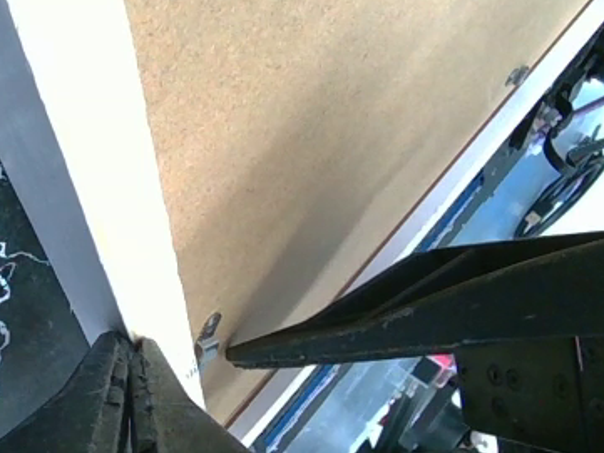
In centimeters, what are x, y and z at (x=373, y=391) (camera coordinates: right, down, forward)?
(6.4, 15.5, 70.1)

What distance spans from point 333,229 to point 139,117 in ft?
0.498

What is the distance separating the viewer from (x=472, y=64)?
0.952 ft

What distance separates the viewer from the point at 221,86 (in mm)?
141

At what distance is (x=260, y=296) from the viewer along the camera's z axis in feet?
0.750

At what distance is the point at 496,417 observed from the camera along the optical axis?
0.238 meters

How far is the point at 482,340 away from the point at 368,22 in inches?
3.29

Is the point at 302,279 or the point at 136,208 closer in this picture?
the point at 136,208

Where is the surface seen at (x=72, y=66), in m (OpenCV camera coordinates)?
(-0.030, -0.021, 0.091)

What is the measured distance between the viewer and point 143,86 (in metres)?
0.119

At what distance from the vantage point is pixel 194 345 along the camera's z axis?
205 mm

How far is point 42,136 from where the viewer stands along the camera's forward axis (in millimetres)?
96

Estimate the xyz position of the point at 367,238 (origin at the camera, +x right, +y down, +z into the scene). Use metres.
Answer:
(0.024, 0.005, 0.301)

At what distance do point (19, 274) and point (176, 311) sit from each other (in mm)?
37

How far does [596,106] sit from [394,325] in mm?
470

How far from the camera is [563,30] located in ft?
1.301

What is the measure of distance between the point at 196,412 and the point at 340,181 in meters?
0.144

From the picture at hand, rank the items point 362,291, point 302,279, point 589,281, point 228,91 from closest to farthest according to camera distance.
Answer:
point 228,91 < point 589,281 < point 362,291 < point 302,279

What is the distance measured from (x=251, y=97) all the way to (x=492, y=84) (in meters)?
0.207

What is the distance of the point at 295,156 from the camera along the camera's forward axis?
0.192m

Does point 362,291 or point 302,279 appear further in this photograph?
point 302,279

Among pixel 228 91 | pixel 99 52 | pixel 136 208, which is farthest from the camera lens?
pixel 228 91

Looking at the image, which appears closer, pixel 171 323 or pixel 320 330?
pixel 171 323
